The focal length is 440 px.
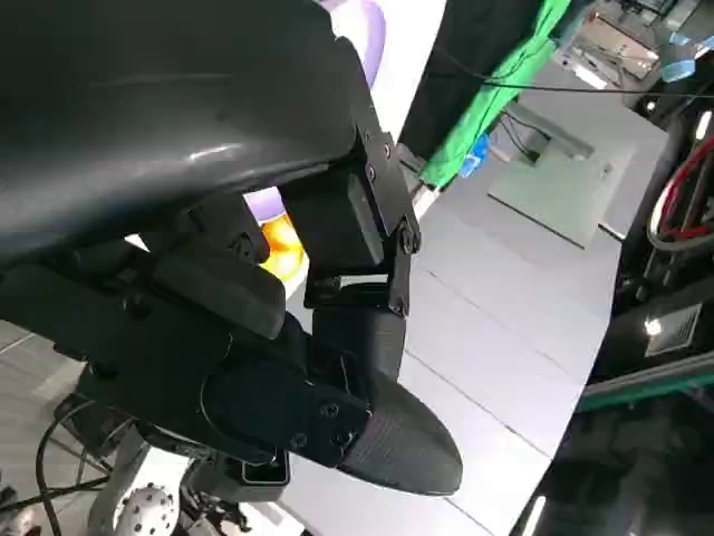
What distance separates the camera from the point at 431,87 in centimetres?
83.8

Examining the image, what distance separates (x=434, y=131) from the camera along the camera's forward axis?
2.983ft

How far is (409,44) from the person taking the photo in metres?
0.553

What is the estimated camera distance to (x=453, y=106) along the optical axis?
852 mm

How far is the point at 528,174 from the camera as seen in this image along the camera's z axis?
1.416 meters

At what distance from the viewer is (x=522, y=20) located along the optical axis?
0.694m

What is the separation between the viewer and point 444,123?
0.888 m

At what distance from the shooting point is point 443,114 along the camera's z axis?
87.3cm

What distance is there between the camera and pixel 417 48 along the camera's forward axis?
590mm

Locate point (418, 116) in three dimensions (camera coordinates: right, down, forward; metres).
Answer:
(0.114, -0.314, 0.898)
